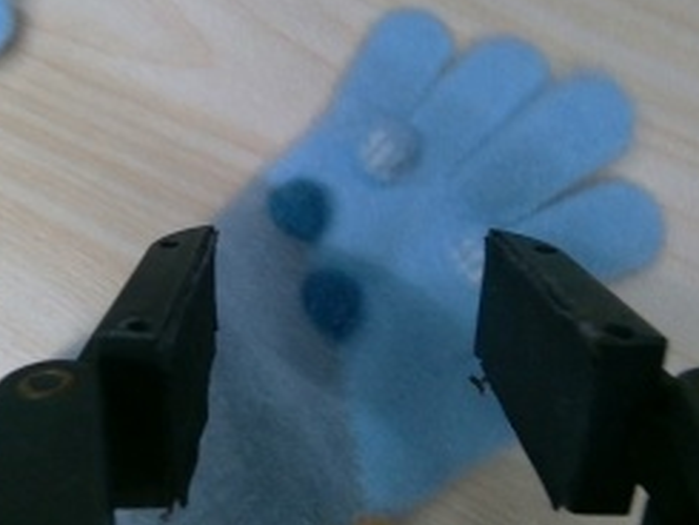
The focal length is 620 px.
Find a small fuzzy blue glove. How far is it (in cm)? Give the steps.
Position in the image: (457, 146)
Edge pixels: (228, 207), (508, 431)
Size in pixels = √((508 − 228)² + (431 − 207)²) = 359 px
True size ≈ 7.1 cm
Depth = focal length × true size / size in pixels = 620 × 7.1 / 359 = 12.3 cm
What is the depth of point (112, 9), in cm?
15.0
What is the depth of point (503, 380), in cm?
9.0
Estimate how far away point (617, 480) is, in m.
0.071
